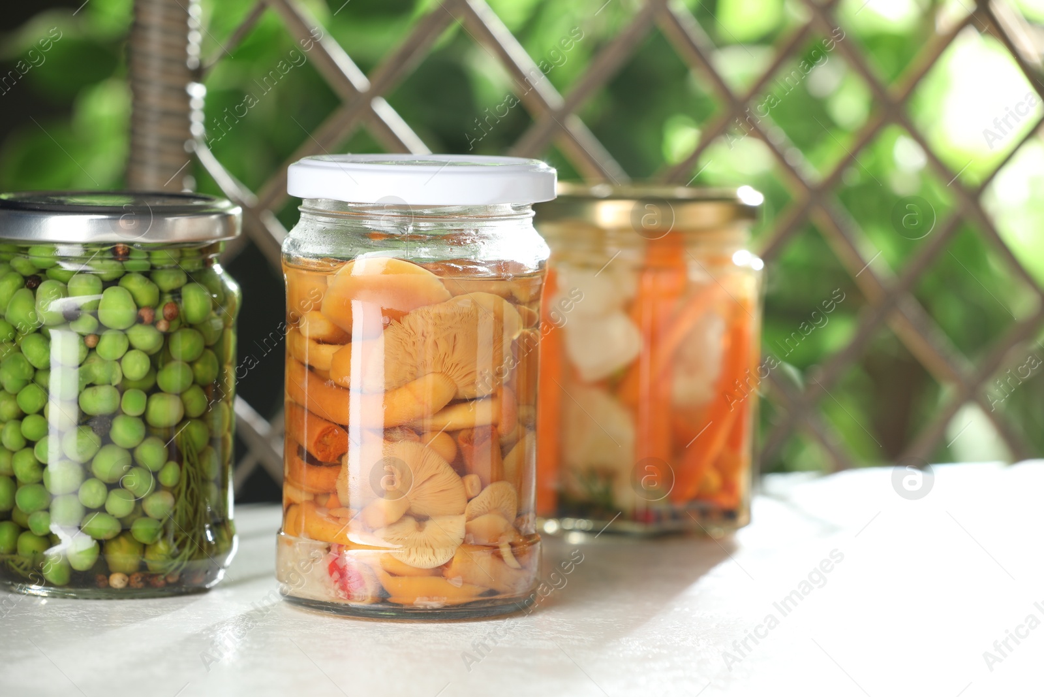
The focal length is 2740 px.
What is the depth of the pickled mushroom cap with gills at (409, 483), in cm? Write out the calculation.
Endpoints: (336, 484), (464, 485)
Actual span ≈ 3.2 cm
Apparent span = √((464 − 336)² + (485 − 484)²) = 128 px
Depth = focal length × actual span ÷ apparent span = 2740 × 3.2 ÷ 128 = 68.5 cm
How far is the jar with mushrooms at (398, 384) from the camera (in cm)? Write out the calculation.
Endpoints: (421, 154), (404, 616)
Actual span ≈ 11.8 cm
Apparent span = √((421 − 404)² + (616 − 154)²) = 462 px
Depth = focal length × actual span ÷ apparent span = 2740 × 11.8 ÷ 462 = 70.0 cm
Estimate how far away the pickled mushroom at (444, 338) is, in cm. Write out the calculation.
Endpoints: (383, 332), (520, 332)
Actual span ≈ 3.5 cm
Apparent span = 520 − 383 = 137 px
Depth = focal length × actual span ÷ apparent span = 2740 × 3.5 ÷ 137 = 70.0 cm
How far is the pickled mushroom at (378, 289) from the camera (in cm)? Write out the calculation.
Endpoints: (321, 313), (437, 276)
Actual span ≈ 3.1 cm
Apparent span = √((437 − 321)² + (313 − 276)²) = 122 px
Depth = focal length × actual span ÷ apparent span = 2740 × 3.1 ÷ 122 = 69.6 cm
